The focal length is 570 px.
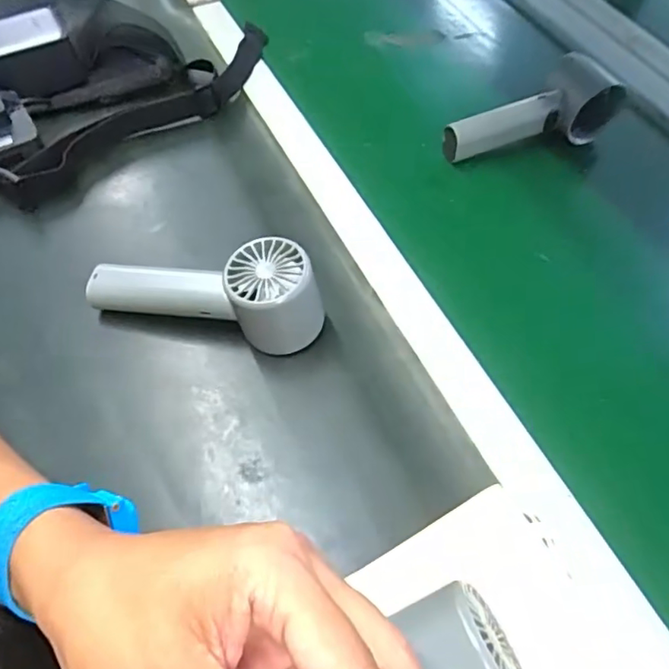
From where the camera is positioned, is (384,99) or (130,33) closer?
(130,33)

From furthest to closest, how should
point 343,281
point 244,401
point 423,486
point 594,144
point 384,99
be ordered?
point 384,99
point 594,144
point 343,281
point 244,401
point 423,486

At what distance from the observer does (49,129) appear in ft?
1.584

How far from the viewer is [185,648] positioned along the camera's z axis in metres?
0.153

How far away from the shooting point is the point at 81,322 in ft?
1.327

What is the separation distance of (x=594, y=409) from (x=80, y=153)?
1.521 feet

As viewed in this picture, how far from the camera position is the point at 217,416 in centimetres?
36.0

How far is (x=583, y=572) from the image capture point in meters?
0.296

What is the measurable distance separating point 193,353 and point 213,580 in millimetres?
242

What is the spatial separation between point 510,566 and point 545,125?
365 millimetres

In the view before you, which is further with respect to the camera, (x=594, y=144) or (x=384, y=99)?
(x=384, y=99)

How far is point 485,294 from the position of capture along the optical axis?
17.64 inches

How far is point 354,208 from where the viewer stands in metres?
0.449

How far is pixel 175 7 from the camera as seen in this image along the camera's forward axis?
604mm

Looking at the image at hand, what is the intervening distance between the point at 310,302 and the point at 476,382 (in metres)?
0.119

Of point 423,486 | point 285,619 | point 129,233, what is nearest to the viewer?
point 285,619

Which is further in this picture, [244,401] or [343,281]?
[343,281]

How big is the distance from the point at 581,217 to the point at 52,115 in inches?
18.22

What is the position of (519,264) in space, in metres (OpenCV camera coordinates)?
(0.144, -0.055, 0.443)

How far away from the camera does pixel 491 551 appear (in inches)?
12.04

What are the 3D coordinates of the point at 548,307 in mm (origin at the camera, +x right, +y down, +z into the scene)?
(163, -21, 432)

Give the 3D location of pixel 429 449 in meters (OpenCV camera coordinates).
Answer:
(0.057, 0.069, 0.341)
